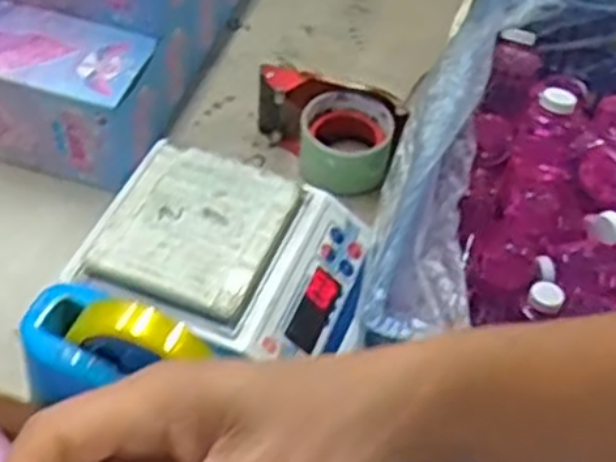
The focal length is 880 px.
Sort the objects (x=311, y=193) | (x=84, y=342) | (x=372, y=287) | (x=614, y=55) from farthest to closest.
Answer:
(x=614, y=55)
(x=311, y=193)
(x=372, y=287)
(x=84, y=342)

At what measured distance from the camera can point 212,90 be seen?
0.88 meters

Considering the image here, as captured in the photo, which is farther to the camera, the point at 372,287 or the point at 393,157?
the point at 393,157

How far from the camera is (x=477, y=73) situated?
78.3 centimetres

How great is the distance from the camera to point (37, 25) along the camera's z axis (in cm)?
75.7

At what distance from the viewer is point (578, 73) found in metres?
0.98

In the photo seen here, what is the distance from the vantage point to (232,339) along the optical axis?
632 millimetres

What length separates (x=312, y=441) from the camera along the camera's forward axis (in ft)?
0.86

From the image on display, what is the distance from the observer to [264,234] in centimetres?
68.0

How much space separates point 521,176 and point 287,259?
34.7cm

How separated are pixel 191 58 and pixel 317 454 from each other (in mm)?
667

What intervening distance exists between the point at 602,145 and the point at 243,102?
37.6 cm

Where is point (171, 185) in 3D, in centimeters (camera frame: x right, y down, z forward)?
(-10.9, -3.6, 69.9)

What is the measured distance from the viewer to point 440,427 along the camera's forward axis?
0.29 m

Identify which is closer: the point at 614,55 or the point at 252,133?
the point at 252,133

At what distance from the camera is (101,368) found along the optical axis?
0.57 m

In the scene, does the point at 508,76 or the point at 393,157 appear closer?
the point at 393,157

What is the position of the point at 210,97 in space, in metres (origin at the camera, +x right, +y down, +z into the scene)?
(-0.098, -0.134, 0.880)

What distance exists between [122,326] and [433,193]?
0.961 feet

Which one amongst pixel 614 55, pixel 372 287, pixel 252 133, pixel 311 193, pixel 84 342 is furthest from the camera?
pixel 614 55

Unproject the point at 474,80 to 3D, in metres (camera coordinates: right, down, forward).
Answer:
(0.146, -0.133, 0.779)

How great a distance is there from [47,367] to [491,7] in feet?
1.78

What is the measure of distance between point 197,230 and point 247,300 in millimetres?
71
